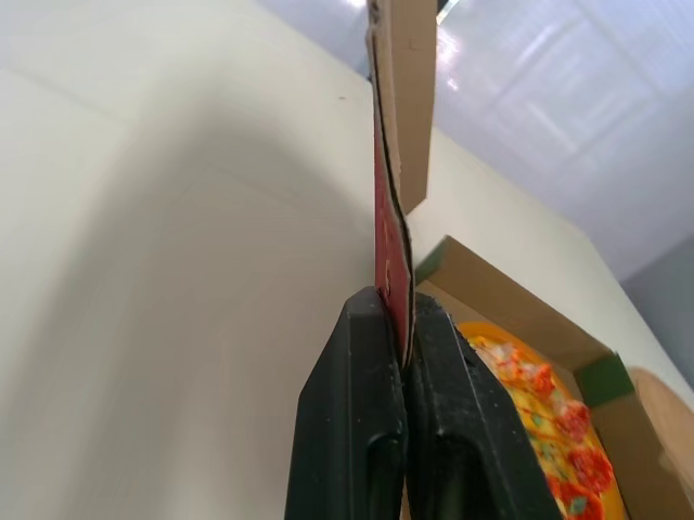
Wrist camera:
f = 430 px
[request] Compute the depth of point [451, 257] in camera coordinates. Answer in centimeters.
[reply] 33.7 cm.
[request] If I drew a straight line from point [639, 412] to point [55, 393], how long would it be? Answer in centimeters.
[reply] 40.8 cm.
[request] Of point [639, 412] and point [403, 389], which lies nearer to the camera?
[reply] Point [403, 389].
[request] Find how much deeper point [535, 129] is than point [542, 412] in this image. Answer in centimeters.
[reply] 56.4 cm.
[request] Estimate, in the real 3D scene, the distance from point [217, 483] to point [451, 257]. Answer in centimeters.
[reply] 23.3 cm.
